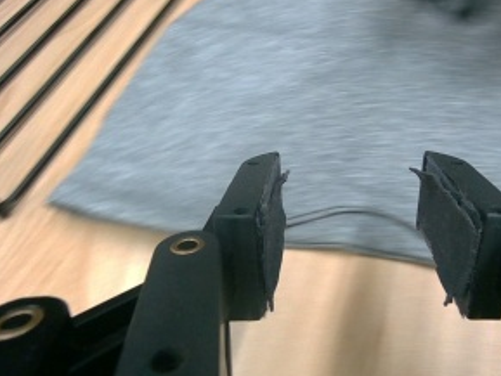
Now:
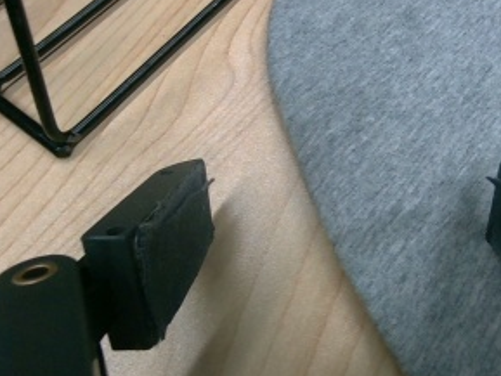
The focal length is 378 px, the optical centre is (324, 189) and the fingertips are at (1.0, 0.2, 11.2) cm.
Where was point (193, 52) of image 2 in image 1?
[79, 137]
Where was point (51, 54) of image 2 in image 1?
out of view
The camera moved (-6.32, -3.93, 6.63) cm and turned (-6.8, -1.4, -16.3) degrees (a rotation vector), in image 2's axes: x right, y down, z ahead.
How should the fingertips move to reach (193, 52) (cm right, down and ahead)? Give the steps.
Match in image 1: (79, 137)
Lens distortion: small
With the camera's turn undone = (79, 137) rotated by (6.8, 1.4, 16.3) degrees = (115, 25)
Shift in x = 115 - 193 = -78 px
Pixels from centre = 115 - 324 = -209 px
Depth = (focal length * move right - pixels from centre * move ahead) / shift = (378 * (-6.32) - (-209) * 6.63) / (-78) = (-2388.96 - (-1385.67)) / (-78) = -1003.29 / (-78) = 12.9 cm
Right of the camera = (x - centre x) * depth / focal length = (193 - 324) * 12.9 / 378 = -4.5 cm
Down from the camera = (y - centre y) * depth / focal length = (52 - 189) * 12.9 / 378 = -4.7 cm
From the fingertips = (right, down, depth) - fingertips = (-4.5, -4.7, 12.9) - (1.0, 0.2, 11.2) = (-5.5, -4.9, 1.7) cm
Would the fingertips close on that exact spot? no
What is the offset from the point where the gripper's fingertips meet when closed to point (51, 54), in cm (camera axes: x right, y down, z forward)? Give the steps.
Match in image 1: out of view, so can't triangulate
Depth by eye ≈ 12.4 cm
Right of the camera ≈ -9.1 cm
Down from the camera ≈ -4.5 cm
From the fingertips = (right, down, depth) - fingertips = (-9.1, -4.5, 12.4) - (1.0, 0.2, 11.2) = (-10.1, -4.7, 1.2) cm
Would the fingertips close on that exact spot? no
